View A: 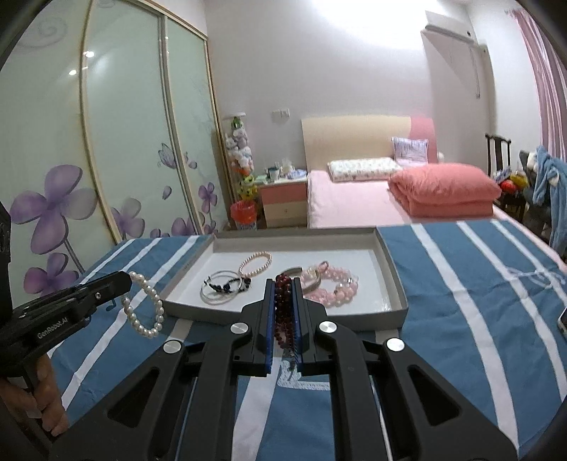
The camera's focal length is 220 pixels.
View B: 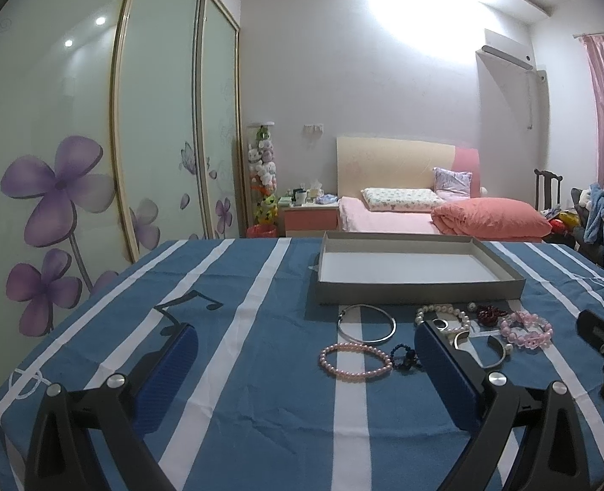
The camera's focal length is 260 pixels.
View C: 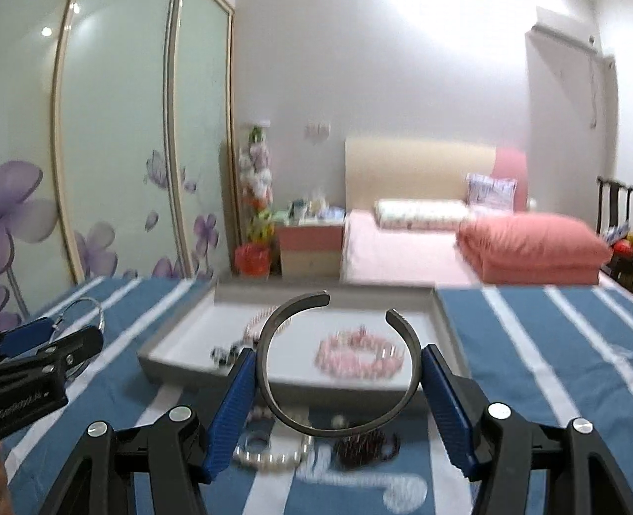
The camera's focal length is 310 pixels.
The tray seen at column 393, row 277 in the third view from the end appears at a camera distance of twenty-six centimetres.
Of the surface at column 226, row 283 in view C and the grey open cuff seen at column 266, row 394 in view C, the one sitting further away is the surface at column 226, row 283 in view C.
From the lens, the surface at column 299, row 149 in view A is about two hundred seventeen centimetres away.
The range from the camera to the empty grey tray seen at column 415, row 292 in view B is thirty-one centimetres.
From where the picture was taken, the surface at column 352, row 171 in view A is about one hundred seventy-five centimetres away.
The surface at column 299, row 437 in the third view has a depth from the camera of twenty-two centimetres.
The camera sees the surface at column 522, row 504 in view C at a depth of four centimetres.
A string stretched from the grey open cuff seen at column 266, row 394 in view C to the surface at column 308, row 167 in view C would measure two hundred twenty-eight centimetres.
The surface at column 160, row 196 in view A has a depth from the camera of one hundred twenty-eight centimetres.
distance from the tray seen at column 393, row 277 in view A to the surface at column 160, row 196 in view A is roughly one hundred forty-three centimetres
